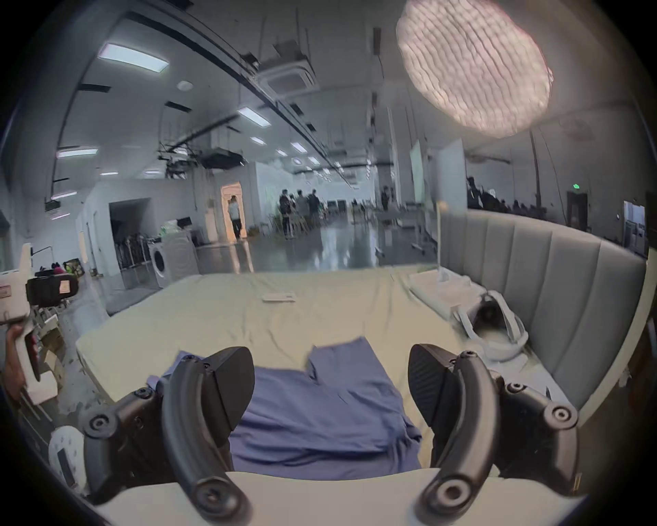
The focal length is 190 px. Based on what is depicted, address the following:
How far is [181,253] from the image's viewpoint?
240.2cm

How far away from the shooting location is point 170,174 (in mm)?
5246

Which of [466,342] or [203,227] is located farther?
[203,227]

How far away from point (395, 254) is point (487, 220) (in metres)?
2.671

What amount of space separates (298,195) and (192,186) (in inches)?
175.80

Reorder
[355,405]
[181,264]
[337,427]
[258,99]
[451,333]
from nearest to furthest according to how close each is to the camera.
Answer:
[337,427]
[355,405]
[451,333]
[181,264]
[258,99]

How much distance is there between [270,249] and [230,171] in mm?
4466

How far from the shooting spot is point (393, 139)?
5.065 m

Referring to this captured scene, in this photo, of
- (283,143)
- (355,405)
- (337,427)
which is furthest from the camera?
(283,143)

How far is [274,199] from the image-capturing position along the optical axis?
22.391 ft

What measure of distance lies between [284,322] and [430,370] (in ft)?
2.218

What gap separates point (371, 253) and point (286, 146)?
5791 mm

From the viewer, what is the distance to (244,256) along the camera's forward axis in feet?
13.834

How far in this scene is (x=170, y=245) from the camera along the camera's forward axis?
2205 millimetres

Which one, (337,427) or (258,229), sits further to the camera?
(258,229)

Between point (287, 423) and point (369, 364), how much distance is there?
253mm

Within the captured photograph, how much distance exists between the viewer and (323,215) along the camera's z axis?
22.301 feet

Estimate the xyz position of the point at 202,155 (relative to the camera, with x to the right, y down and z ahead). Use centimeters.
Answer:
(-449.6, -386.2, 532.6)

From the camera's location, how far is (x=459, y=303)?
56.9 centimetres

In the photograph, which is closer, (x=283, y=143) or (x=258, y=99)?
(x=258, y=99)

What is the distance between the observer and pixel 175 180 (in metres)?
5.527

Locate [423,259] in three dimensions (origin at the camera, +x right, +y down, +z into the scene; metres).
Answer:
(1.472, -0.057, 2.786)

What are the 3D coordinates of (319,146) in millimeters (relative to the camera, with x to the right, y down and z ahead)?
(-359, -4462, 6564)
